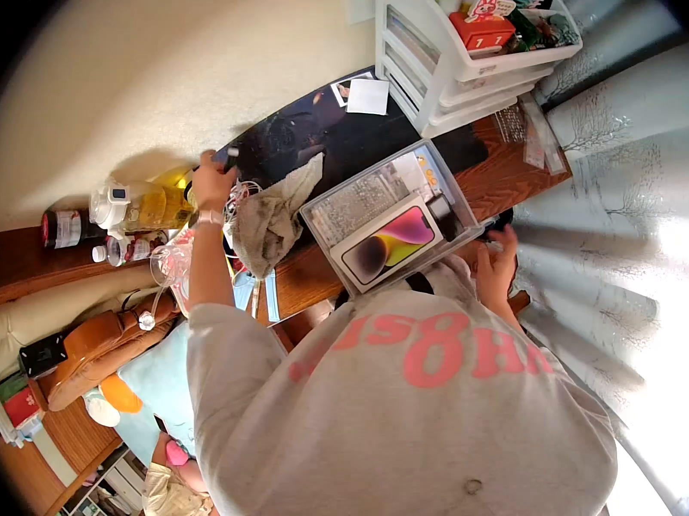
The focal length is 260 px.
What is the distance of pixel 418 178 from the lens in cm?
43.8

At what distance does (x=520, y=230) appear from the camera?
3.525 feet

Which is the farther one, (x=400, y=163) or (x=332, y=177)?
(x=332, y=177)

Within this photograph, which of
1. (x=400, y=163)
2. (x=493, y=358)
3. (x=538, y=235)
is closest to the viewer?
(x=493, y=358)

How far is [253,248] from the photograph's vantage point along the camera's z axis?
17.76 inches

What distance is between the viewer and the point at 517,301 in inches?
46.59

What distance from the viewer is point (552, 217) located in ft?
2.462

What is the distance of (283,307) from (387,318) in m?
0.309

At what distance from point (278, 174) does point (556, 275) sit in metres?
1.104

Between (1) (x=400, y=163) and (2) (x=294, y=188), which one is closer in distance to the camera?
(1) (x=400, y=163)

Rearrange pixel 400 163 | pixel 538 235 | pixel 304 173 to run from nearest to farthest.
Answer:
pixel 400 163 < pixel 304 173 < pixel 538 235

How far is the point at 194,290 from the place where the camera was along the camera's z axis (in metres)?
0.345

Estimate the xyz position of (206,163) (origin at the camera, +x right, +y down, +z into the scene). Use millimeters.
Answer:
(-240, -165, 389)

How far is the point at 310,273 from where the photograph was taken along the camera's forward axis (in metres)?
0.525

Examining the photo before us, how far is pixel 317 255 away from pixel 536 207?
905mm

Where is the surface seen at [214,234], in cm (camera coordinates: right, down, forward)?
(-20.8, -4.1, 38.6)

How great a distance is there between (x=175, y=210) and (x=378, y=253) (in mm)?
441

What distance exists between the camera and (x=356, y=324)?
291 mm

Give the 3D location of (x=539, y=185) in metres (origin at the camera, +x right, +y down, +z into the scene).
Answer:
(0.429, -0.172, 0.453)

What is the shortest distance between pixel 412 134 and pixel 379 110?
0.083 metres

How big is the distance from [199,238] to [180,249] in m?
0.186

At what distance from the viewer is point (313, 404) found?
20.1 cm

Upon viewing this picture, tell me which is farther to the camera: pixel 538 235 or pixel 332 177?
pixel 538 235
